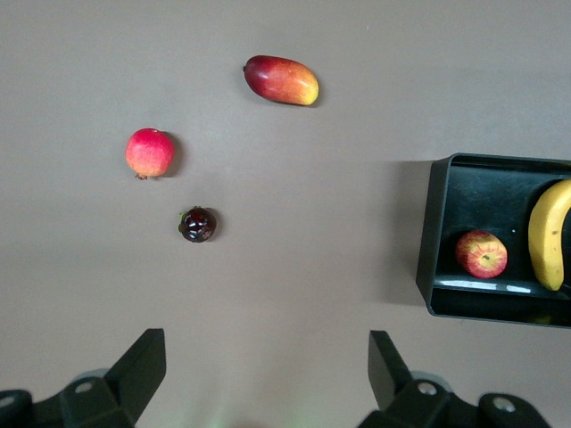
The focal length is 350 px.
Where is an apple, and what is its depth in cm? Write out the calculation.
Pixel: (482, 253)
Endpoints: (481, 231), (481, 278)
Span in pixels = 278 − 231 = 47 px
Real span ≈ 7.4 cm
Distance = focal length × real span ÷ span in pixels = 350 × 7.4 ÷ 47 = 55.1 cm
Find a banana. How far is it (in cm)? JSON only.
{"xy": [550, 234], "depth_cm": 53.9}
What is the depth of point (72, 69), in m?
0.598
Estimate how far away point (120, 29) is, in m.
0.581
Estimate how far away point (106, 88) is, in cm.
60.0
